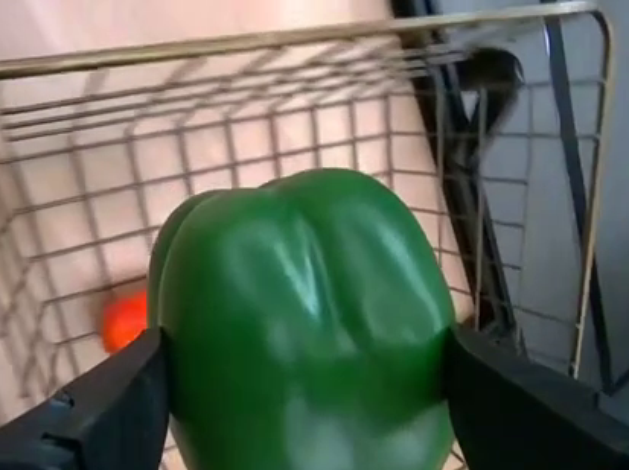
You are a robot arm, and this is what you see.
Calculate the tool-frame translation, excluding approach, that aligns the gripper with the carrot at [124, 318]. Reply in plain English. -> It's 7.7 cm to the left and 5.4 cm down.
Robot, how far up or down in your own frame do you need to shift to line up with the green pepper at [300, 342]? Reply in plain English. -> Move 1.0 cm up.
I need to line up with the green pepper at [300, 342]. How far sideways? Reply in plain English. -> Roughly 0.2 cm to the left.
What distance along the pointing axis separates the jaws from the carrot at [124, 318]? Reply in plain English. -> Close to 13.1 cm.
